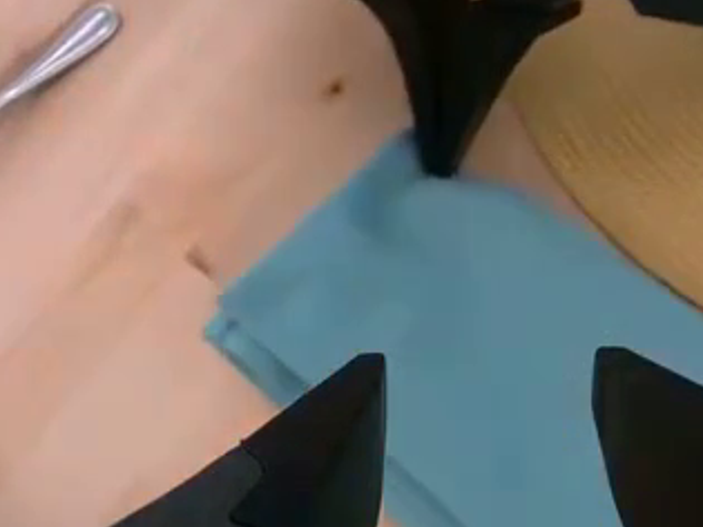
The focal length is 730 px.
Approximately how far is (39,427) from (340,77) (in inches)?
7.52

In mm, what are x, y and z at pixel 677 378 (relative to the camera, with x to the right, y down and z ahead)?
(41, 15, 88)

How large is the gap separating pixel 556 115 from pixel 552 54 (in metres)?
0.029

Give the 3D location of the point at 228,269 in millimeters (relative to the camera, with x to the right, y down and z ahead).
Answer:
(-50, 2, 304)

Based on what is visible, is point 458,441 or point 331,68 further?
point 331,68

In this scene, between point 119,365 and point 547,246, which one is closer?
point 547,246

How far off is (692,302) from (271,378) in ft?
0.517

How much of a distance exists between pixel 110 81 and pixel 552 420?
0.252m

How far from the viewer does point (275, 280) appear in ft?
0.905

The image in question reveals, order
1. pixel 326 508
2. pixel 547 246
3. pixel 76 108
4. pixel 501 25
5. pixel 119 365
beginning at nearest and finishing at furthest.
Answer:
pixel 326 508
pixel 501 25
pixel 547 246
pixel 119 365
pixel 76 108

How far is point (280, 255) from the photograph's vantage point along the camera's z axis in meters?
0.279

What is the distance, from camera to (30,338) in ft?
1.038

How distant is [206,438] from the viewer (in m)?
0.284

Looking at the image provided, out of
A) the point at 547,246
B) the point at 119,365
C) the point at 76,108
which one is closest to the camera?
the point at 547,246

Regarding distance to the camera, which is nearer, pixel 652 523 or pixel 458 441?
pixel 652 523

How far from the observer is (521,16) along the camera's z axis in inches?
8.92

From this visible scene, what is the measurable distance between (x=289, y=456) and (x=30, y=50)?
355 mm

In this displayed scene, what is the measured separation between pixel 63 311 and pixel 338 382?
0.835 feet

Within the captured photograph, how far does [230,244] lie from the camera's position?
30.7 cm

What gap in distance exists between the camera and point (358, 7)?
0.329 metres

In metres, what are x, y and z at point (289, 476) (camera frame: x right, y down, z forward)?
(-0.006, 0.019, 0.067)

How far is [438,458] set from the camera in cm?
24.7

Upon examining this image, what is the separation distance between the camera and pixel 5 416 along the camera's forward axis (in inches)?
12.12
